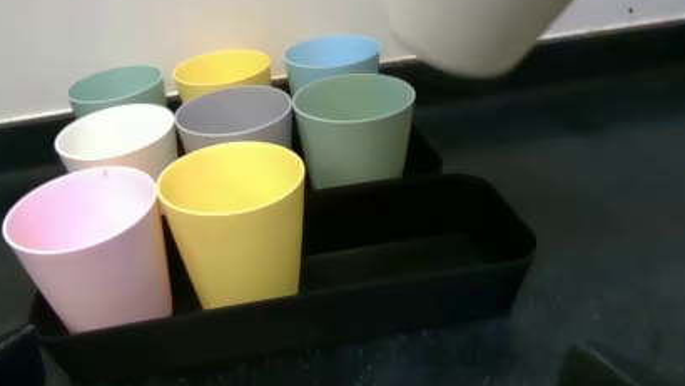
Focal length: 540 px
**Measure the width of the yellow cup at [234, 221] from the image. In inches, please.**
That'd be about 2.6 in.

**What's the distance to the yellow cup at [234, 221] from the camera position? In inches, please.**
About 9.9 in.

